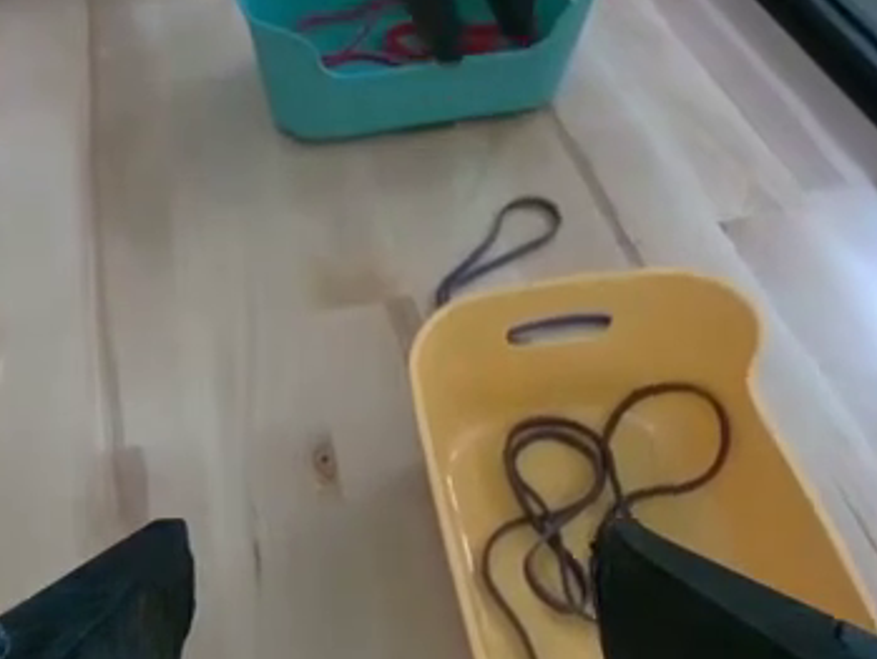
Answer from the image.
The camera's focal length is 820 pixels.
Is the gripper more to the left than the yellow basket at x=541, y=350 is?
Yep
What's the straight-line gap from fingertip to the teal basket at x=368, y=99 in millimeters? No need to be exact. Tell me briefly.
Distance is 290 millimeters.
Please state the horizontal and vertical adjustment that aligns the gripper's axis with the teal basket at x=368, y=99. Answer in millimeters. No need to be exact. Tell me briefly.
Move 6 millimeters to the right and 61 millimeters up.
